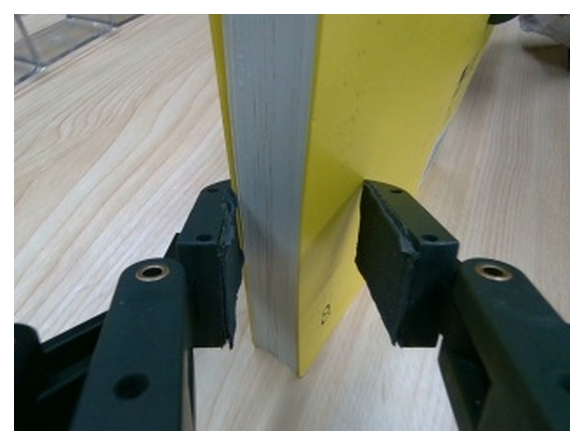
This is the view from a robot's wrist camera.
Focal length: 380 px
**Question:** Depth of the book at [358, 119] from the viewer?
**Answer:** 0.088m

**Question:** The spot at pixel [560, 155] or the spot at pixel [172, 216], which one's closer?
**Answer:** The spot at pixel [172, 216]

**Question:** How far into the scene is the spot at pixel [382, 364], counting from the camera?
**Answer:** 0.139m

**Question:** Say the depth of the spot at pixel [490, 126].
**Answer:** 0.247m

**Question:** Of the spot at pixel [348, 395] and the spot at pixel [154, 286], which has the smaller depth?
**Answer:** The spot at pixel [154, 286]

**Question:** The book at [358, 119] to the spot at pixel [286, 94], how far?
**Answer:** 0.026m

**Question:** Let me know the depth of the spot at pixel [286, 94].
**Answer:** 0.068m

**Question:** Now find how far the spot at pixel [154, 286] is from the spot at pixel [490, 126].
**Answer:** 0.247m

